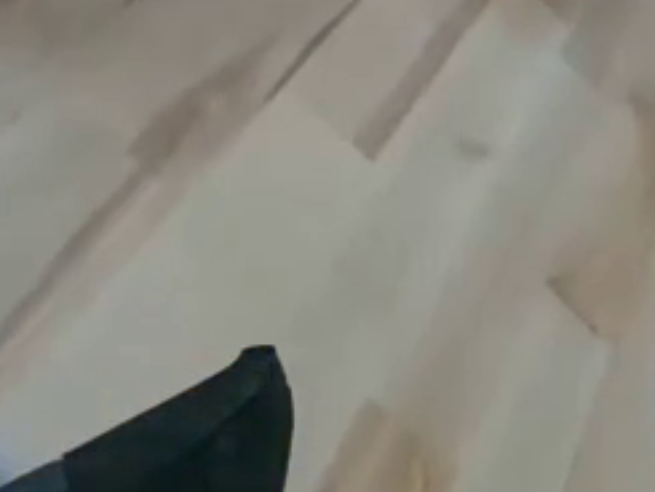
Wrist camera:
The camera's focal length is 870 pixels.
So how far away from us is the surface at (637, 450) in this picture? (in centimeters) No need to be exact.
Looks like 35 centimeters.
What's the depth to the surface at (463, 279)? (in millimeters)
About 338 millimeters.
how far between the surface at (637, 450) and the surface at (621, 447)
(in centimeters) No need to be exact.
Around 1 centimeter, point to point.
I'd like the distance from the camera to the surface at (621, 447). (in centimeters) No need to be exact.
That's 34 centimeters.
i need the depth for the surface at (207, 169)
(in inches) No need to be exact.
Maybe 12 inches.
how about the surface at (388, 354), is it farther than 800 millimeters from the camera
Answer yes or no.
no
